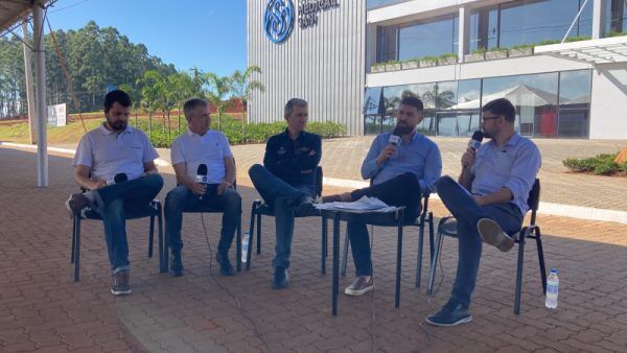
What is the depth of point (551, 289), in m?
3.711
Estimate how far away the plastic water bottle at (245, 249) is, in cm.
492.6
